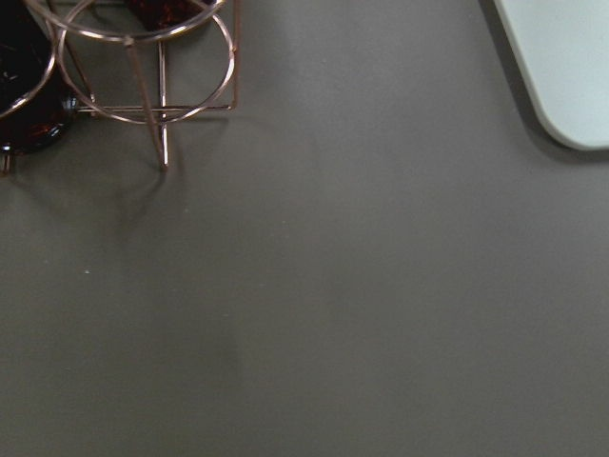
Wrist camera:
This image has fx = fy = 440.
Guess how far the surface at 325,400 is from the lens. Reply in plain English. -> From the lens, the surface at 325,400 is about 25.0 centimeters away.
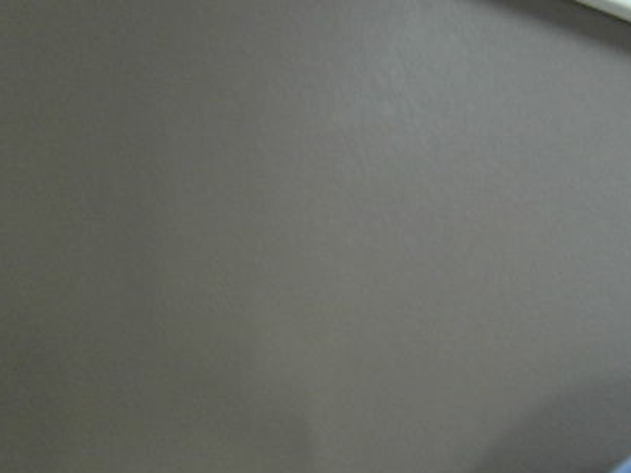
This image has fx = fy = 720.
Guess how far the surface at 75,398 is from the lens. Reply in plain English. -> From the lens, the surface at 75,398 is about 20.2 centimeters away.
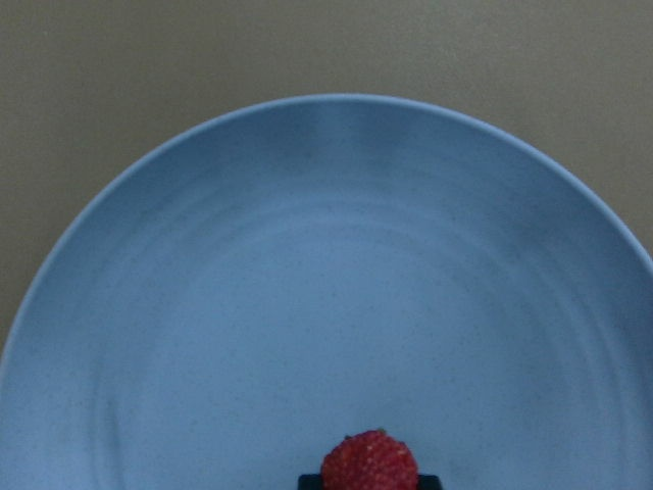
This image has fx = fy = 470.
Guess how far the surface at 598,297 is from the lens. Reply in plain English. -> From the lens, the surface at 598,297 is about 16.3 centimeters away.
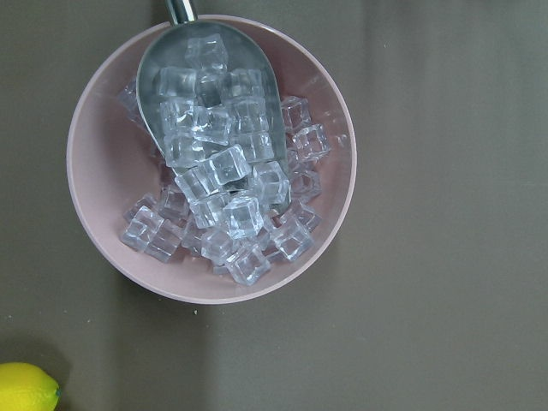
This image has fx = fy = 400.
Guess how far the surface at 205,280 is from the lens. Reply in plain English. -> From the lens, the surface at 205,280 is about 30.9 centimeters away.
